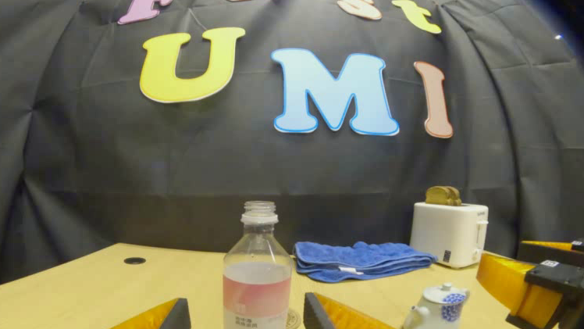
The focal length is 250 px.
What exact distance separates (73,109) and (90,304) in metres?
0.762

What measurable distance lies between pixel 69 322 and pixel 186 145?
59.6cm

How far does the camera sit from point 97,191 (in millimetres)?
607

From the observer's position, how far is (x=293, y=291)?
1.425 ft

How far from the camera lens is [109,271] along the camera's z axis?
416 mm

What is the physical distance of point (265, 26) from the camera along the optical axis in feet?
2.496

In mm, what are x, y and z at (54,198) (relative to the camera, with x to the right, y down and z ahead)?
(-803, 106, 557)

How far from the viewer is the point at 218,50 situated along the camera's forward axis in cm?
72.8

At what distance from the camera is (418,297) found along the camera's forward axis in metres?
0.383

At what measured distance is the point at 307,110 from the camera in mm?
727

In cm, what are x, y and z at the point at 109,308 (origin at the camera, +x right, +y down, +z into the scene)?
(-28.9, 26.7, 26.1)

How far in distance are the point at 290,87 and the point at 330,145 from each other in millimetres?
230

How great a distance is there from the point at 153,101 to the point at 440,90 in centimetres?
105.1

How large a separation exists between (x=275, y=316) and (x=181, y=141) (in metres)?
0.630

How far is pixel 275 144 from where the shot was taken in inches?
27.63

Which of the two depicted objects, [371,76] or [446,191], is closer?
[446,191]

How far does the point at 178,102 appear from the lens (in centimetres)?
69.4

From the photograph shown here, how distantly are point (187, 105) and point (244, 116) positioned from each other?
0.183 metres

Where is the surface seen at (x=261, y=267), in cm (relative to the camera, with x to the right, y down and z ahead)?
(-2.2, 9.3, 18.2)
